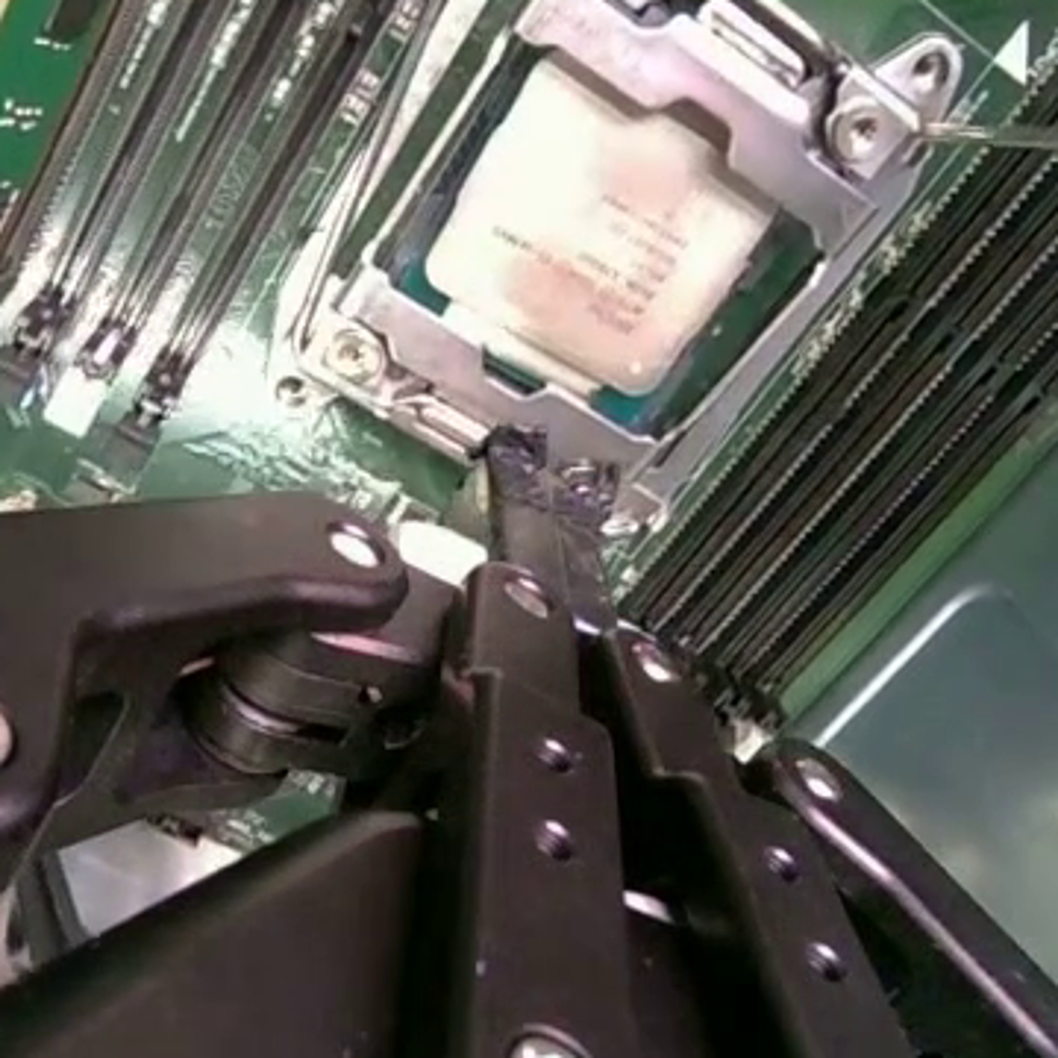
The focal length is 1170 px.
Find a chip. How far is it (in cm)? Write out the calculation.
Location: (595, 239)
Endpoints: (524, 366), (667, 116)
Span in pixels = √((667 − 524)² + (366 − 116)²) = 288 px
True span ≈ 4.2 cm
Distance from the camera = focal length × true span ÷ span in pixels = 1170 × 4.2 ÷ 288 = 17.1 cm
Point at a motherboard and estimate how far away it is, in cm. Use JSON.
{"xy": [230, 145], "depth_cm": 17.4}
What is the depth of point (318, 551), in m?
0.110
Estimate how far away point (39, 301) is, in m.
0.181
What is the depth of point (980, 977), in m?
0.099
